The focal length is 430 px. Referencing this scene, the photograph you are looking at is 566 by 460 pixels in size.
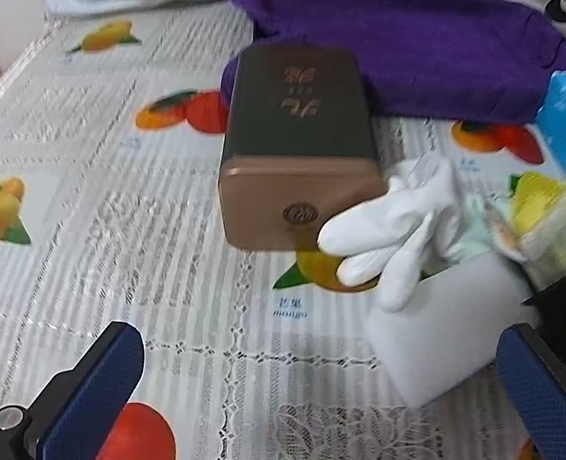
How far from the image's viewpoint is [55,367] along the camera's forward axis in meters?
0.193

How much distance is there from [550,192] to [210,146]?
0.216 m

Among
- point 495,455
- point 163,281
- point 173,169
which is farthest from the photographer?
point 173,169

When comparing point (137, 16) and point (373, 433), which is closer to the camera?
point (373, 433)

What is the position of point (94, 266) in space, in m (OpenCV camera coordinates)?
(-0.110, 0.022, 0.231)

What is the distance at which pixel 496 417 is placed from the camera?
0.593 feet

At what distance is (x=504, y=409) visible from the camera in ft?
0.599

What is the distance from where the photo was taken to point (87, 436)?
80 mm

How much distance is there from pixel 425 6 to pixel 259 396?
44.3 centimetres

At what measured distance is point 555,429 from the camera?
7.1 centimetres

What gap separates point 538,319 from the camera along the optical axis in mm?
170

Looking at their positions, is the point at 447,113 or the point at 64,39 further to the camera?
the point at 64,39

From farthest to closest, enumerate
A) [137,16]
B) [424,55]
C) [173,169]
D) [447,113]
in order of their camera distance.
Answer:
[137,16] > [424,55] > [447,113] > [173,169]

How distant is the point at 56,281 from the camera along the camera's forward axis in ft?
0.735

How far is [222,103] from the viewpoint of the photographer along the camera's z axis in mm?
319

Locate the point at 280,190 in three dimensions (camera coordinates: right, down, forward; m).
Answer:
(-0.001, -0.019, 0.204)

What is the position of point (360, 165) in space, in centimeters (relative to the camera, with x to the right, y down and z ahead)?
(3.6, -3.0, 19.8)

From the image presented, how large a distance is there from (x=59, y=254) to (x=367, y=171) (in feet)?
0.610

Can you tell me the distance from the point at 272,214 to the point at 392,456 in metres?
0.133

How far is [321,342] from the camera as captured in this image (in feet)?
0.682

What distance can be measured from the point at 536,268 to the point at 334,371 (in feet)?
0.350

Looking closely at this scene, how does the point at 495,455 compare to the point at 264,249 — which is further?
the point at 264,249

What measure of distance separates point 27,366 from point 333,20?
0.412 metres
